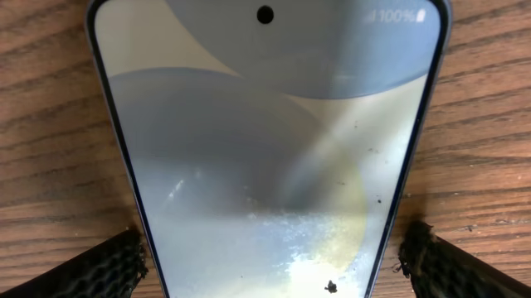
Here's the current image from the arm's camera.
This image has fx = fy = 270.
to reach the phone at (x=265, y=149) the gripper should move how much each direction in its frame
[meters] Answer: 0.001 m to the right, 0.038 m up, 0.001 m back
